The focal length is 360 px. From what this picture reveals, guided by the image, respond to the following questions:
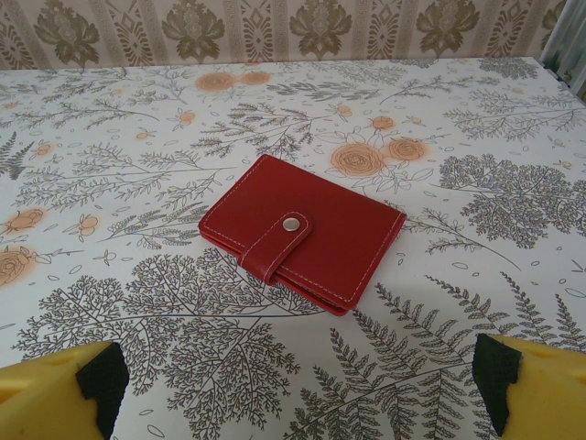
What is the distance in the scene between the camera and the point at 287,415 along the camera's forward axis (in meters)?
0.15

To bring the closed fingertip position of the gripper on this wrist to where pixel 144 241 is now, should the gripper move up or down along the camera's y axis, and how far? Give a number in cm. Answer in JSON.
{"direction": "up", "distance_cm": 2.2}

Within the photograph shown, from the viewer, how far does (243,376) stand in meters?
0.17

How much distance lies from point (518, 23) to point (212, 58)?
1.145 ft

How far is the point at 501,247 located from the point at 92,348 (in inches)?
8.51

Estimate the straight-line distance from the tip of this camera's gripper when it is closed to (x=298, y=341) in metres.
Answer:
0.09

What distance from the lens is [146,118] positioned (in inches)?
12.51

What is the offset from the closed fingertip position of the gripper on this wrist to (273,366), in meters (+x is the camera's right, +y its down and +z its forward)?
(-0.012, 0.034, 0.077)

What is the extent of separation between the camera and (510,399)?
0.08 m

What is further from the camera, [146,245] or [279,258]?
[146,245]

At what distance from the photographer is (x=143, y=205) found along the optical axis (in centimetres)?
24.4

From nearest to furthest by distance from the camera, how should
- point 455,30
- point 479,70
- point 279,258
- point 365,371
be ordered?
point 365,371
point 279,258
point 479,70
point 455,30

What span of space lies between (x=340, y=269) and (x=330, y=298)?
0.02 metres

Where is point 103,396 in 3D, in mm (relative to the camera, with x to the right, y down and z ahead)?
(-45, 42, 84)

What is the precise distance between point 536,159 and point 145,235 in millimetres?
288

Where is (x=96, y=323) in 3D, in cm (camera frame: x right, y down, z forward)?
(-10.5, 5.4, 18.6)

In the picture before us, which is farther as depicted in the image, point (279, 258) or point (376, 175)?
point (376, 175)

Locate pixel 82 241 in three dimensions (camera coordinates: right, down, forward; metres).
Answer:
(-0.134, 0.014, 0.224)

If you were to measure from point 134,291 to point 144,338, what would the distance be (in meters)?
0.03

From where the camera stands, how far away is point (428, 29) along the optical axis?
0.40m

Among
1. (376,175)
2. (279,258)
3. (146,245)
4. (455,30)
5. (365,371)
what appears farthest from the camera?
(455,30)

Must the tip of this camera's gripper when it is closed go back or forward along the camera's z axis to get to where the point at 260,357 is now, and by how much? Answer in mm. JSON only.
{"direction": "forward", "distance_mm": 79}

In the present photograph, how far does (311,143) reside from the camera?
288 mm

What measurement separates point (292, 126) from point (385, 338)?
19.4cm

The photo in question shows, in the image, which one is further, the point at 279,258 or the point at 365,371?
the point at 279,258

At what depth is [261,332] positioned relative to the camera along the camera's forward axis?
181mm

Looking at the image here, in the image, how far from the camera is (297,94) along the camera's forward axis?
33.9 cm
